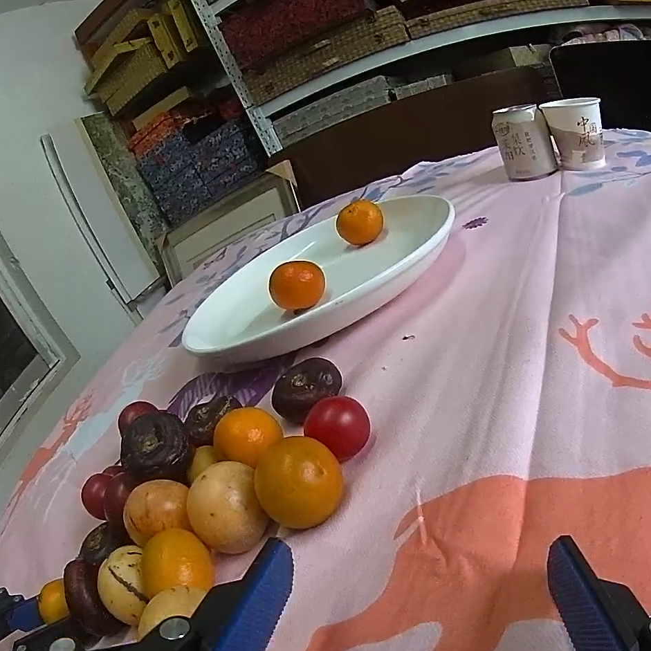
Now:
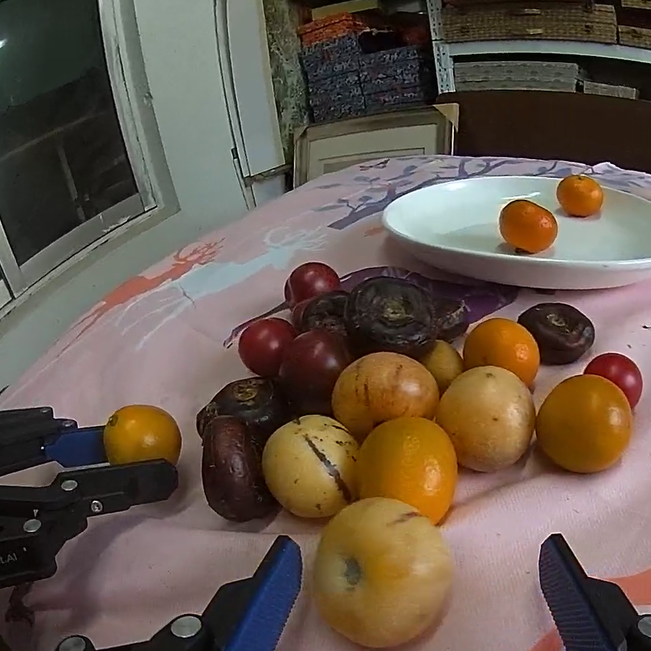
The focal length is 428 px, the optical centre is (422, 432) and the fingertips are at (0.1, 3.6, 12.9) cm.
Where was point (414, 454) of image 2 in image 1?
[168, 560]
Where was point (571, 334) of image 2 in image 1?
[311, 389]
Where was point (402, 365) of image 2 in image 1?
[148, 492]
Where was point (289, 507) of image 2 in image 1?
[122, 620]
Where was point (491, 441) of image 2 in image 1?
[218, 532]
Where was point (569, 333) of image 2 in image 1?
[309, 389]
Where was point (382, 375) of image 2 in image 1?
[136, 506]
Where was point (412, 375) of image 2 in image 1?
[160, 496]
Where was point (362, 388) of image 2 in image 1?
[129, 520]
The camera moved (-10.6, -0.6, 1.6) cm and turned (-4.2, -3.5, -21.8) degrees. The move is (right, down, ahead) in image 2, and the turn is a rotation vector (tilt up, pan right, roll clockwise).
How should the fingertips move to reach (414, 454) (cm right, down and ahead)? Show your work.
Match in image 1: (168, 560)
Lens distortion: too large to triangulate
Depth by eye ≈ 14.2 cm
Right of the camera = (x - centre x) * depth / focal length = (414 - 422) * 14.2 / 428 = -0.3 cm
Down from the camera = (y - centre y) * depth / focal length = (454 - 432) * 14.2 / 428 = 0.7 cm
Offset = (right, down, depth) - fingertips = (-0.3, 0.7, 14.2) - (0.1, 3.6, 12.9) = (-0.4, -2.9, 1.3) cm
Between the fingers? no
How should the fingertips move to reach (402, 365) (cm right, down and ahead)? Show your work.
Match in image 1: (148, 492)
Lens distortion: too large to triangulate
Depth by eye ≈ 16.0 cm
Right of the camera = (x - centre x) * depth / focal length = (402 - 422) * 16.0 / 428 = -0.7 cm
Down from the camera = (y - centre y) * depth / focal length = (365 - 432) * 16.0 / 428 = -2.5 cm
Offset = (right, down, depth) - fingertips = (-0.7, -2.5, 16.0) - (0.1, 3.6, 12.9) = (-0.8, -6.1, 3.1) cm
Between the fingers? no
